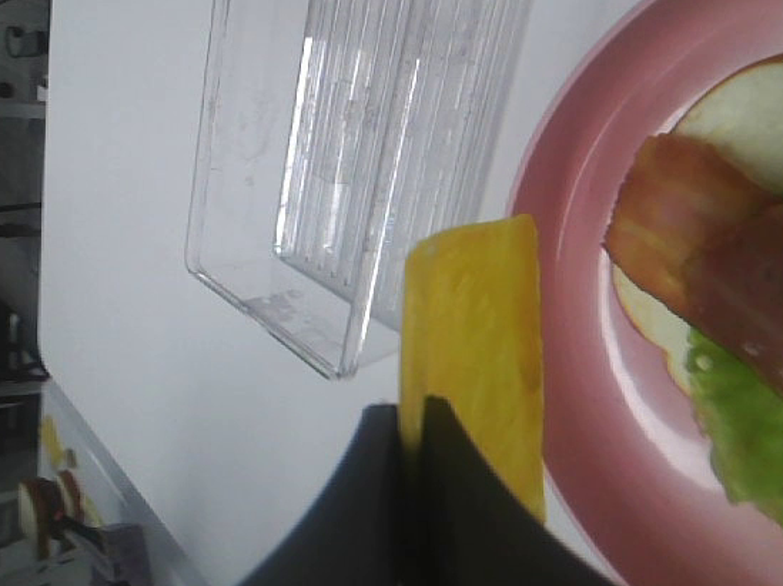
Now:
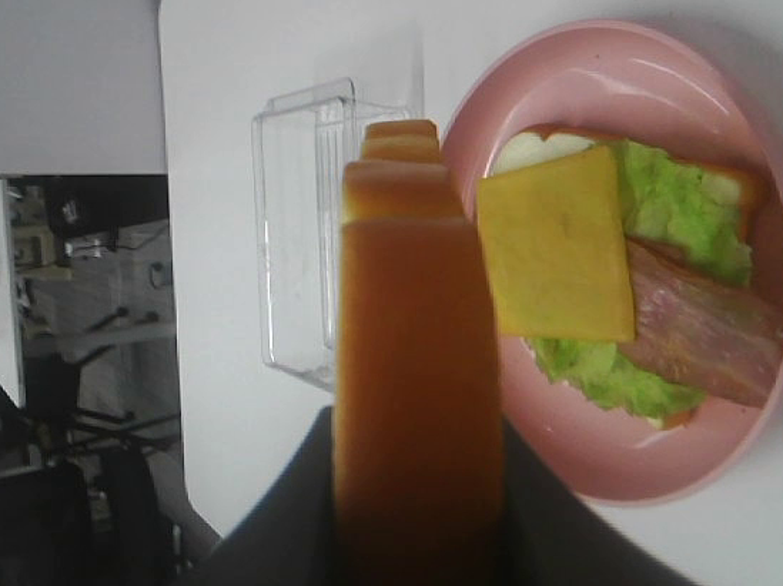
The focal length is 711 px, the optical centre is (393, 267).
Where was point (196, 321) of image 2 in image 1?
[76, 154]
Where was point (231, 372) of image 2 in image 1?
[122, 239]
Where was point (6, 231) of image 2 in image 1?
out of view
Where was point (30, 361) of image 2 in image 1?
out of view
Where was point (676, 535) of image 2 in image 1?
out of view
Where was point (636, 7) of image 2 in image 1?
out of view
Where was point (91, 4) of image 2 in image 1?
out of view
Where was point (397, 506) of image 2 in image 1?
moved
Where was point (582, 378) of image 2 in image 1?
out of view
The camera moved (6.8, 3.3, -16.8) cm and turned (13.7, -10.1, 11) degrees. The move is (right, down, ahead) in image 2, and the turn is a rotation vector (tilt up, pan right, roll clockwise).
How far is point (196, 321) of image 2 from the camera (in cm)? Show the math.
Match in image 1: (76, 154)
Lens distortion: small
With the camera's turn undone = (76, 154) rotated by (-13.7, 10.1, -11) degrees = (218, 373)
Shift in y = 373 − 321 = 52 px
Pixels from centre = 373 − 267 = 106 px
Depth = (focal length × move down − pixels from centre × move ahead) ÷ shift = (711 × 3.3 − 106 × (-16.8)) ÷ 52 = (2346.3 − (-1780.8)) ÷ 52 = 4127.1 ÷ 52 = 79.4 cm
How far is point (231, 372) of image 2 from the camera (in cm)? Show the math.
Match in image 1: (122, 239)
Lens distortion: small
With the camera's turn undone = (122, 239) rotated by (-13.7, 10.1, -11) degrees = (268, 447)
Shift in y = 447 − 372 = 75 px
Pixels from centre = 447 − 267 = 180 px
Depth = (focal length × move down − pixels from centre × move ahead) ÷ shift = (711 × 3.3 − 180 × (-16.8)) ÷ 75 = (2346.3 − (-3024)) ÷ 75 = 5370.3 ÷ 75 = 71.6 cm
